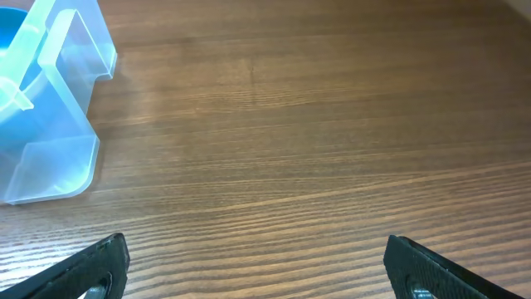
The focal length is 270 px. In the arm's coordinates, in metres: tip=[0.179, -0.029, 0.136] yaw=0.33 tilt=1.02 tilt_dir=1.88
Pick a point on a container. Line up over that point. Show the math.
Container: at (58, 52)
Going straight down, the gripper lands at: (257, 293)
Error right in the image ≈ -0.178 m
Error up in the image ≈ 0.172 m
Image right, in the arm's axes = (cos(yaw), sin(yaw)) = (cos(0.33), sin(0.33)) = (0.946, 0.324)
Image up, in the arm's axes = (-sin(yaw), cos(yaw)) = (-0.324, 0.946)
Move = error right × image right + error up × image up = -0.178 × (0.946, 0.324) + 0.172 × (-0.324, 0.946) = (-0.224, 0.105) m
Goal = tip + move = (0.179, -0.029) + (-0.224, 0.105) = (-0.045, 0.076) m
Length of the move = √((-0.224)² + 0.105²) = 0.247 m
Already lined up (within 0.02 m)? 0.247 ≥ 0.02, so no
